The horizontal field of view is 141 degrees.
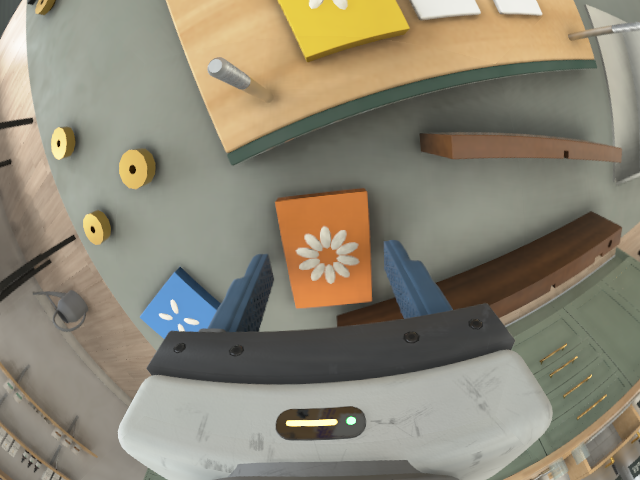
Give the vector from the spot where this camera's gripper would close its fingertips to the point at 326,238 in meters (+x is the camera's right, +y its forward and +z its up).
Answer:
(0.000, 0.000, 0.014)

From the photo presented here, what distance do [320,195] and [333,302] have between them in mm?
78

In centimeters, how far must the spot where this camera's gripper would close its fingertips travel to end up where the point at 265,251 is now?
4.6

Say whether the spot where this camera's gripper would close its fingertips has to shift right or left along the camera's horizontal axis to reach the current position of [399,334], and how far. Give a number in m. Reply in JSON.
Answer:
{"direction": "right", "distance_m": 0.018}

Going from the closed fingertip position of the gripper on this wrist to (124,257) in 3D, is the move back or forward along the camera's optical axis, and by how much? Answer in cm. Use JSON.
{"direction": "forward", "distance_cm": 2.1}

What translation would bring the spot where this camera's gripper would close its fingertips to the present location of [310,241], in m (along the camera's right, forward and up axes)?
(-0.011, 0.001, 0.012)

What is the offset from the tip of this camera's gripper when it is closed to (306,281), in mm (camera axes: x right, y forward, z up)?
(-14, 13, -15)

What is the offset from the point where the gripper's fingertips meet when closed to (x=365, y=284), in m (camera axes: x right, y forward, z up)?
(0.027, 0.014, -0.018)

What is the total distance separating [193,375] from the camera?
0.060m

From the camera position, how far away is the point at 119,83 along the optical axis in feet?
0.417

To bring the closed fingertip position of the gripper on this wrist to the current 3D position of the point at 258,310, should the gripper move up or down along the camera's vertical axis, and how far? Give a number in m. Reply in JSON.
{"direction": "down", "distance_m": 0.023}

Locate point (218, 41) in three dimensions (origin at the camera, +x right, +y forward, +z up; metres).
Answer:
(-0.056, 0.105, 0.109)

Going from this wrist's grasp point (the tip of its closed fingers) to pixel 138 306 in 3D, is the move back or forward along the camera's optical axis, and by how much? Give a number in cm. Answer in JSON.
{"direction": "forward", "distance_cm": 4.2}

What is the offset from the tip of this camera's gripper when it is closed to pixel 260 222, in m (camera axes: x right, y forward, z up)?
(-0.044, 0.007, 0.025)

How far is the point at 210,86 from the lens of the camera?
0.116 metres

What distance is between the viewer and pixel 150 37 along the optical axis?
11.6cm

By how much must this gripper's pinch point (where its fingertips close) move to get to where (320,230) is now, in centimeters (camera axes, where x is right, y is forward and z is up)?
(-0.4, -0.1, 1.9)

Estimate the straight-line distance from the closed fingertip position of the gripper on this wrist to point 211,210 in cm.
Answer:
8.6

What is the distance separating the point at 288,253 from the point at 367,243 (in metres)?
0.052
